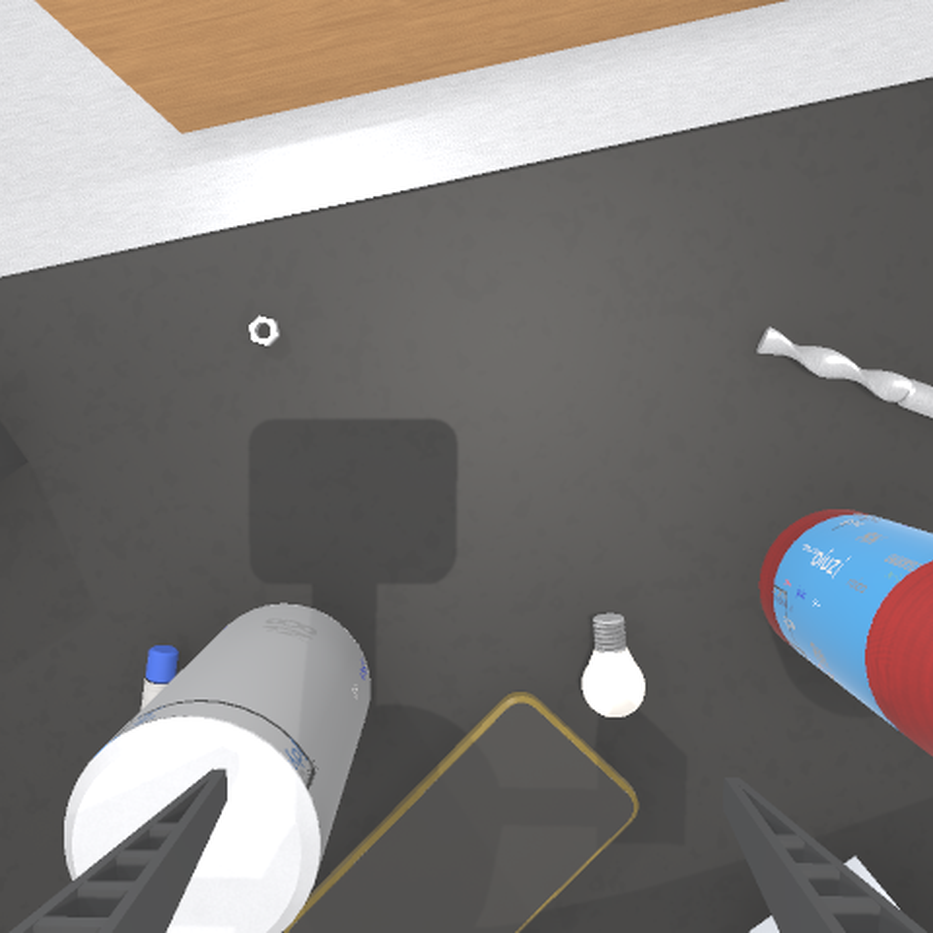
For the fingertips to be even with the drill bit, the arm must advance 147mm.
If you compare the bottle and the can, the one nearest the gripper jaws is the can.
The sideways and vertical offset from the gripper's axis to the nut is 82mm to the left and 98mm up.
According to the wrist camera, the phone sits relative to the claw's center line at 95mm down.
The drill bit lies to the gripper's right.
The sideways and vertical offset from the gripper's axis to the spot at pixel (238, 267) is 90mm to the left and 122mm up.
